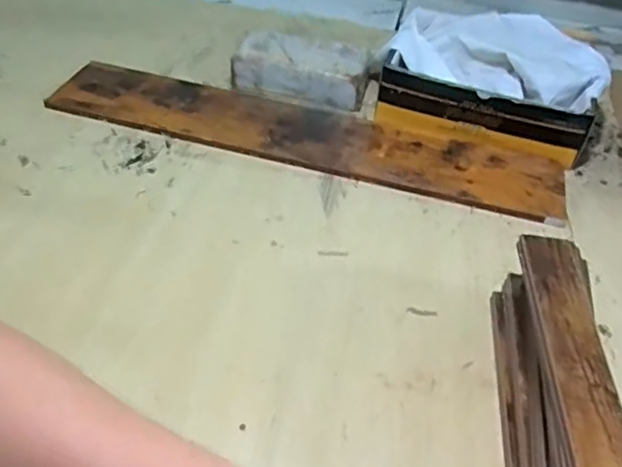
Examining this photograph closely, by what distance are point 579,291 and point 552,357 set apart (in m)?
0.08

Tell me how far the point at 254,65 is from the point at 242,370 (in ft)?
1.69

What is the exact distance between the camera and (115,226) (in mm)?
728

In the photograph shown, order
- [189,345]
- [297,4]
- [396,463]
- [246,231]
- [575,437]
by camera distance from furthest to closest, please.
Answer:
[297,4]
[246,231]
[189,345]
[396,463]
[575,437]

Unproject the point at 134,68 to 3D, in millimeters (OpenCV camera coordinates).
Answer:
(-296, -278, 1019)

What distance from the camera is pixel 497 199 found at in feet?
2.66

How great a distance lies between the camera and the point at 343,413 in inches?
22.58

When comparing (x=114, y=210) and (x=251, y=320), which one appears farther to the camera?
(x=114, y=210)

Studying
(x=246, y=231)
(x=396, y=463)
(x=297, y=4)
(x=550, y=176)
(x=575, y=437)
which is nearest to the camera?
(x=575, y=437)

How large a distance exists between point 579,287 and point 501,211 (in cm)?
28.1

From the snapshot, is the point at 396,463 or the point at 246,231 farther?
the point at 246,231

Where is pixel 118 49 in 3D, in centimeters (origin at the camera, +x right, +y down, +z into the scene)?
(-31.8, -30.5, 100.6)

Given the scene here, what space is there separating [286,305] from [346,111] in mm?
397

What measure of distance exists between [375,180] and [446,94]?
16.8cm

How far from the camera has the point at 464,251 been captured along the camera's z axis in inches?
29.03

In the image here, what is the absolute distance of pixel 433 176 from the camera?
833 mm

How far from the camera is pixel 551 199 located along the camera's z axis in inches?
32.47

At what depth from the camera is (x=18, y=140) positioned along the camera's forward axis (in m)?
0.82

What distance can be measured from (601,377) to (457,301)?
23.3 centimetres

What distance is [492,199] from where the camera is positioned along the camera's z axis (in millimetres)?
805

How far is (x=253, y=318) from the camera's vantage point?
0.64 m

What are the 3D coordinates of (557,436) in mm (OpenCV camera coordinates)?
(180, 148, 443)

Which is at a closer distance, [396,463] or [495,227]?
[396,463]
